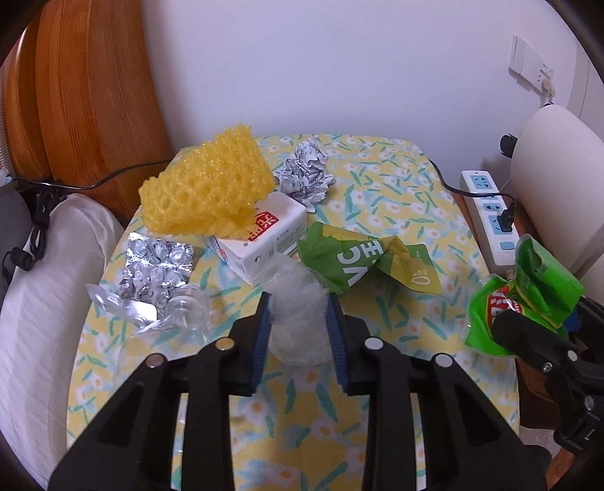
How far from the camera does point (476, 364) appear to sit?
0.122 metres

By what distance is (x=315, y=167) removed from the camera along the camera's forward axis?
19.7cm

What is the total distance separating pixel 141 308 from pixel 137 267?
68mm

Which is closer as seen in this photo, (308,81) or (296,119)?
(308,81)

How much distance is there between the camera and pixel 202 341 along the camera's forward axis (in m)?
0.147

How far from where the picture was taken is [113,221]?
0.758 feet

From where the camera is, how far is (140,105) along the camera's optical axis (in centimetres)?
23.4

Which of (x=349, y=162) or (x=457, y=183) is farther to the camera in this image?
(x=457, y=183)

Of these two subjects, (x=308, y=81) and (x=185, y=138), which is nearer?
(x=308, y=81)

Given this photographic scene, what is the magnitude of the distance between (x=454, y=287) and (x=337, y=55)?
1.096ft

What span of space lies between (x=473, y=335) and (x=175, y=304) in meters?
0.186

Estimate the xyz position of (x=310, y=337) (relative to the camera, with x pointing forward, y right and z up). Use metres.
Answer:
(0.120, 0.007, -0.050)

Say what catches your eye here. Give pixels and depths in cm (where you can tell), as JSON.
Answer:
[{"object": "white carton", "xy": [264, 236], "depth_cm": 15.2}, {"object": "green wrapper", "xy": [362, 261], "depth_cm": 13.4}, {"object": "crumpled clear plastic wad", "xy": [296, 317]}, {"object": "small table", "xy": [396, 212], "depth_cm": 22.3}, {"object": "flowered tablecloth", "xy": [377, 226], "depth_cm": 21.1}, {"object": "yellow foam net", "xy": [205, 189]}]

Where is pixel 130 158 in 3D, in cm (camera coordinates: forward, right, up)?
(23.7, -22.5, 11.8)

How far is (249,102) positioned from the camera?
1.014 ft

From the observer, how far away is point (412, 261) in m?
0.154

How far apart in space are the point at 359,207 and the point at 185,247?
169mm

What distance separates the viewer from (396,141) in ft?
1.052
